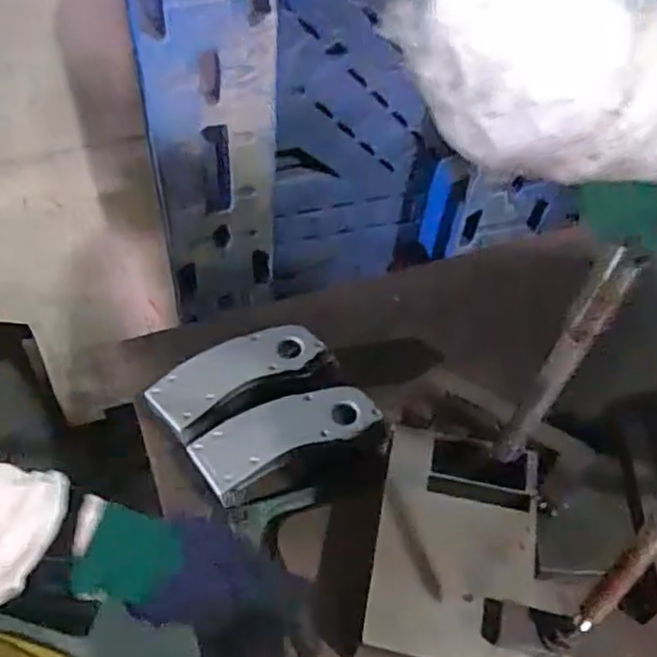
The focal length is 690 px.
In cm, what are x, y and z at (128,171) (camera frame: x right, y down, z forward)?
(-29.4, -22.5, 101.8)

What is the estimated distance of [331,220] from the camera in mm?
1146

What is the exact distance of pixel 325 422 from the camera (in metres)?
0.65

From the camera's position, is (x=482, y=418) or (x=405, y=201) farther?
(x=405, y=201)

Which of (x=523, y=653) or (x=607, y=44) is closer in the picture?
(x=607, y=44)

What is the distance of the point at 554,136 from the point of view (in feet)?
0.47

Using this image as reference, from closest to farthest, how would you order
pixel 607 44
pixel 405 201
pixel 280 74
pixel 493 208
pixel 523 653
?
pixel 607 44 < pixel 523 653 < pixel 280 74 < pixel 493 208 < pixel 405 201

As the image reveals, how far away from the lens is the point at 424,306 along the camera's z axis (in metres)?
0.84

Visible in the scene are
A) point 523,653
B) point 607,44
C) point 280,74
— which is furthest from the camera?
point 280,74

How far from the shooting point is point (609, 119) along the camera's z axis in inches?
5.53

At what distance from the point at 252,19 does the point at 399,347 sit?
1.223 ft

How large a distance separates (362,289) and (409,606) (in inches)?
18.14

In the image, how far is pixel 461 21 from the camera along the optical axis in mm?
130

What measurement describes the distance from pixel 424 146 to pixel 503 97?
3.188 feet

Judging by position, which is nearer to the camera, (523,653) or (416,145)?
(523,653)

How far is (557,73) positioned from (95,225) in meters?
1.05

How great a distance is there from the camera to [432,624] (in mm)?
475

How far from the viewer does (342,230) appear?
1166mm

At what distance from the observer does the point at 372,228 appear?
1177 millimetres

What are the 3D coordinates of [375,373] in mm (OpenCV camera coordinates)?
(51, 53, 789)

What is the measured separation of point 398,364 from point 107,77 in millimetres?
521

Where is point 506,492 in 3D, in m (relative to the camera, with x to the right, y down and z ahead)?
(0.138, 0.130, 0.546)

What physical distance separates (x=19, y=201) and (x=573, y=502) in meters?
0.86
